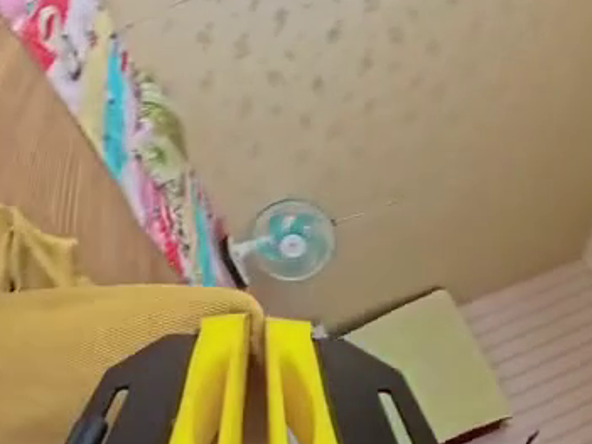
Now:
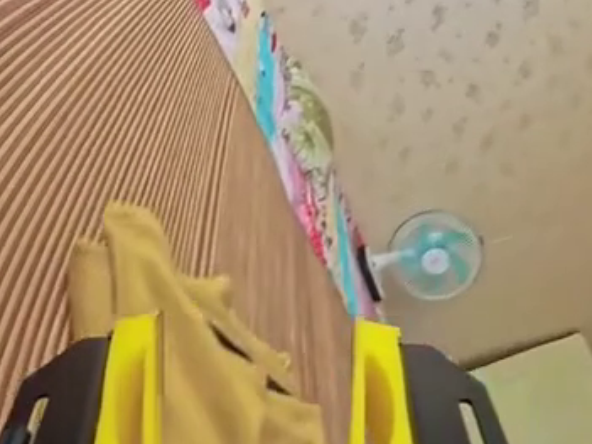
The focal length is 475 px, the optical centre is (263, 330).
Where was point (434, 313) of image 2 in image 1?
[297, 292]
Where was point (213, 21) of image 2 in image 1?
[56, 75]
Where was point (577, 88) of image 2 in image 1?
[418, 74]
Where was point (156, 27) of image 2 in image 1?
[2, 122]
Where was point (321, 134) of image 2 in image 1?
[173, 146]
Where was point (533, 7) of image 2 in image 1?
[372, 4]
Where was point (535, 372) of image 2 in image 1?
[404, 328]
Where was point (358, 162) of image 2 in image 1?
[213, 162]
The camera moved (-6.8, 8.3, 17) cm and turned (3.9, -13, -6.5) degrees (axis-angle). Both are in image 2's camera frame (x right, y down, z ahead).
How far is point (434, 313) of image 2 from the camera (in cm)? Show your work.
Match in image 1: (297, 292)
Lens distortion: too large to triangulate
Estimated depth ≈ 253.4 cm
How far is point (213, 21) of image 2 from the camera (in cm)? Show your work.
Match in image 1: (56, 75)
Lens distortion: too large to triangulate
Estimated depth ≈ 77.3 cm
